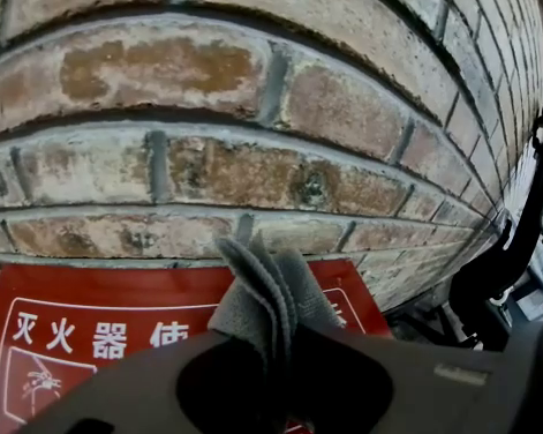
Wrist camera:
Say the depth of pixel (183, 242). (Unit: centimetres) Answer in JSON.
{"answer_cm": 13.6}

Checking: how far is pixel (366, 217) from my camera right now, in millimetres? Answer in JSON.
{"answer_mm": 182}

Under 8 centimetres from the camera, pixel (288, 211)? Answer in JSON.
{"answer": false}

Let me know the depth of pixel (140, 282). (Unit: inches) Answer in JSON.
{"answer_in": 4.0}

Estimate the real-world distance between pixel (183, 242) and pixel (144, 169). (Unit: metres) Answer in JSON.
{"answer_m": 0.067}

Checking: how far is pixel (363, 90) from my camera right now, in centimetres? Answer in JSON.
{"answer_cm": 9.9}

